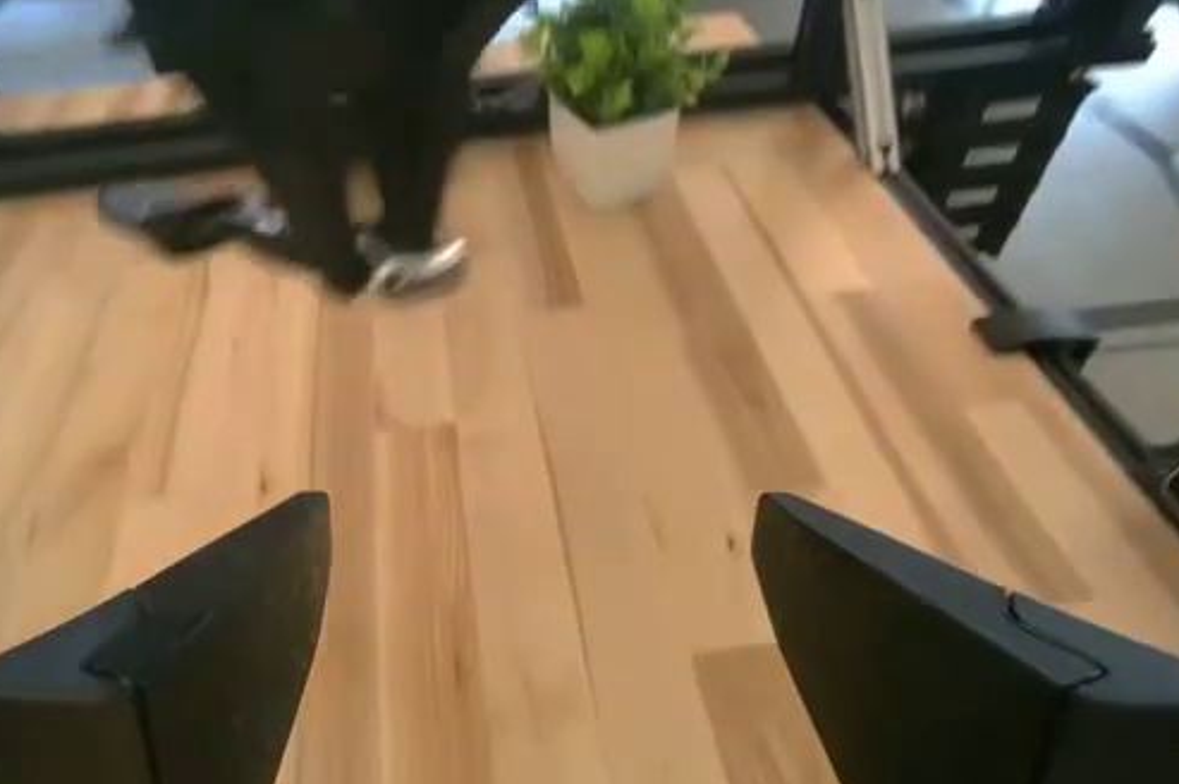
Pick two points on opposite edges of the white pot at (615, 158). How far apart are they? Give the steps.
True size ≈ 7.8 cm
Opposite edges: (556, 151), (671, 160)
Size in pixels = √((671 − 556)² + (160 − 151)²) = 115 px
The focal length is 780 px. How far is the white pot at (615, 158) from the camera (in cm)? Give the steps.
Depth = focal length × true size / size in pixels = 780 × 7.8 / 115 = 52.9 cm
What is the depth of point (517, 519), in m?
0.38
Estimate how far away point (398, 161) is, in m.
0.20
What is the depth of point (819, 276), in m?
0.48
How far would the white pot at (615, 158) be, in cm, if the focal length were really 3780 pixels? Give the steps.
Depth = focal length × true size / size in pixels = 3780 × 7.8 / 115 = 256.4 cm
